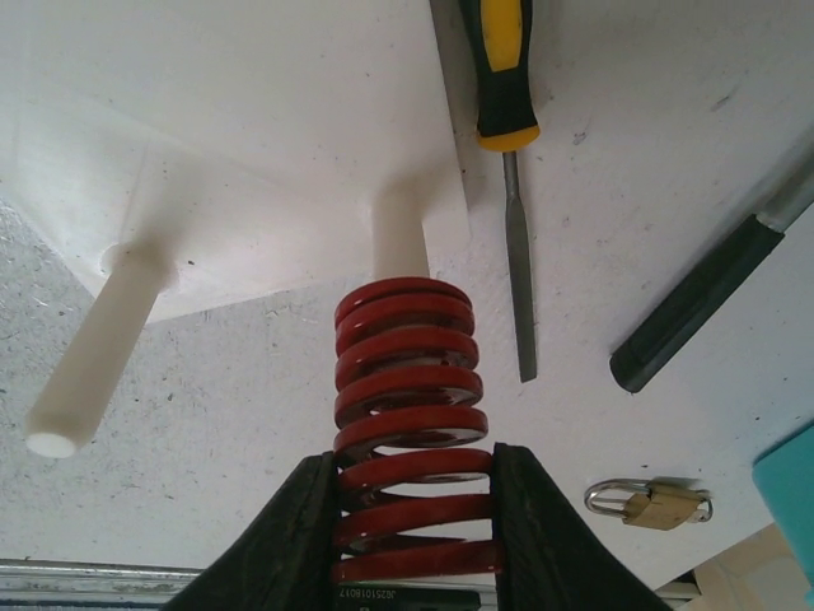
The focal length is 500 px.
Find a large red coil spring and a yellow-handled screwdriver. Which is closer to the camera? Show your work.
Large red coil spring: pixel (408, 385), depth ≈ 9.0 cm
Yellow-handled screwdriver: pixel (499, 24), depth ≈ 11.0 cm
Depths: 9.0 < 11.0
Answer: large red coil spring
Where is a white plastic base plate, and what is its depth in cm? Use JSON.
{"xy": [235, 134], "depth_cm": 12.6}
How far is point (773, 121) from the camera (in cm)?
14.6
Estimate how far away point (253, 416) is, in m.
0.226
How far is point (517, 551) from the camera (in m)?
0.068
